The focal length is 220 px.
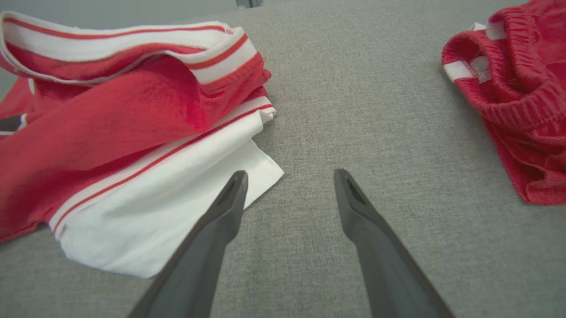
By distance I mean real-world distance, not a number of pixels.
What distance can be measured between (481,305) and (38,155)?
251 mm

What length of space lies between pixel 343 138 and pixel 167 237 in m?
0.127

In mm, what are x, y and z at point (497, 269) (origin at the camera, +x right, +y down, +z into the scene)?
(111, 57, 107)

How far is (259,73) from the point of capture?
15.1 cm

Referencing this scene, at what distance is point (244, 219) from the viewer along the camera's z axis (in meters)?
0.132

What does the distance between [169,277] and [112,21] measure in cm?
86.3

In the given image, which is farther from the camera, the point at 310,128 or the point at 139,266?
the point at 310,128

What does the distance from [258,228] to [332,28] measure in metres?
0.225

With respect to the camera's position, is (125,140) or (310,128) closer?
(125,140)

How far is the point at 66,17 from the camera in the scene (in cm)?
59.7

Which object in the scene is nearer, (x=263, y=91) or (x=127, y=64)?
(x=127, y=64)

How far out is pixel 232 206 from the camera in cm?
8.5

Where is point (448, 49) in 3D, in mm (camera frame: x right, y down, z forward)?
(132, -87, 168)

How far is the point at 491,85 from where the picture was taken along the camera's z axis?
0.140 meters

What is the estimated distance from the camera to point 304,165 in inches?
5.73

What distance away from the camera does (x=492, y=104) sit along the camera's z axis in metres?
0.119

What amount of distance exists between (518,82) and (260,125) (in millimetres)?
158

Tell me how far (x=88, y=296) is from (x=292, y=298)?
11.9 cm

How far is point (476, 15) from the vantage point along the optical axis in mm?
232

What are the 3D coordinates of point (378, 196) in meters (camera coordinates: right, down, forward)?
(0.058, 0.023, 0.131)

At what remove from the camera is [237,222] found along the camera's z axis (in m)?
0.088
